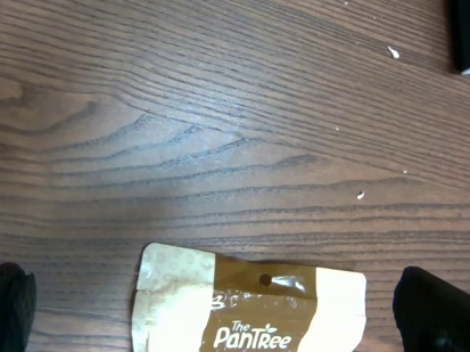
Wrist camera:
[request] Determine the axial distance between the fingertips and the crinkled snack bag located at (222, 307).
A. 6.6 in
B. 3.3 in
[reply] B. 3.3 in
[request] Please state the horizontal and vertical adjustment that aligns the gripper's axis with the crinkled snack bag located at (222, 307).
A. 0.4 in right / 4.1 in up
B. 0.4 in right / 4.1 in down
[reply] B. 0.4 in right / 4.1 in down
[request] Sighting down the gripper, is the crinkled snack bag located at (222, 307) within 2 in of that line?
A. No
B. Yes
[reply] A. No
